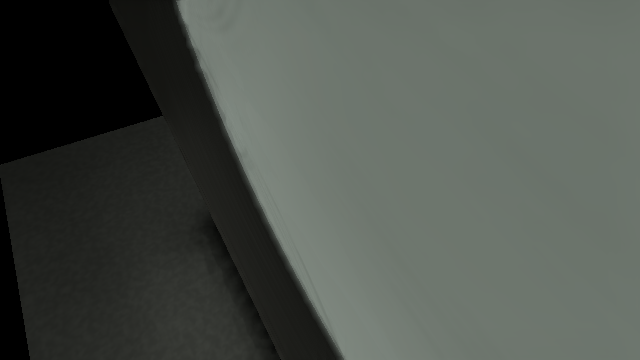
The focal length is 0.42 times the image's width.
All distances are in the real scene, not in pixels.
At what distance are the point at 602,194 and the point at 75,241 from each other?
9.586 ft

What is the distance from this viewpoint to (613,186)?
13.0 centimetres

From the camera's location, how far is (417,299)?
0.327 m

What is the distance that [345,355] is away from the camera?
31.86 inches

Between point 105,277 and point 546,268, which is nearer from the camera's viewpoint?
point 546,268

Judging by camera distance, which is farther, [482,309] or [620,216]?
[482,309]

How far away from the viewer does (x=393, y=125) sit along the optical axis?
240 millimetres

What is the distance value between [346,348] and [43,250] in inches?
100.41

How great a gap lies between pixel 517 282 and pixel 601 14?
0.166 meters

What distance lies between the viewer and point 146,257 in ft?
7.173

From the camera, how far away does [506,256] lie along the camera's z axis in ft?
0.646

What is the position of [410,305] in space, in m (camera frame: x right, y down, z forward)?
(0.113, 0.157, 0.348)

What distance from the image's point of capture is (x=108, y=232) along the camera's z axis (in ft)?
7.341

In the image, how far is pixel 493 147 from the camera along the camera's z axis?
17.2cm

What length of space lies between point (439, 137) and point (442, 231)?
0.287 ft

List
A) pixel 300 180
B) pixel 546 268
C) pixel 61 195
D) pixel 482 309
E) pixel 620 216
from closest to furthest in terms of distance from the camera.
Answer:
pixel 620 216
pixel 546 268
pixel 482 309
pixel 300 180
pixel 61 195

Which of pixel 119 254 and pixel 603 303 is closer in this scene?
pixel 603 303

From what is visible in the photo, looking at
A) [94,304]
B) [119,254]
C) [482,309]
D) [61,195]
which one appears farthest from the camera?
[61,195]

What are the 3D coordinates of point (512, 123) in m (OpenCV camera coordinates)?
(0.109, -0.032, 0.157)

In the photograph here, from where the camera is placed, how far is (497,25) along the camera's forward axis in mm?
143

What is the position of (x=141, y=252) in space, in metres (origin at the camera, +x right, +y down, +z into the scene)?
(-1.411, 0.573, 2.199)

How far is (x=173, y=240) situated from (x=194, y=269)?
1.017 ft

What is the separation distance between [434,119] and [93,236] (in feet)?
9.160
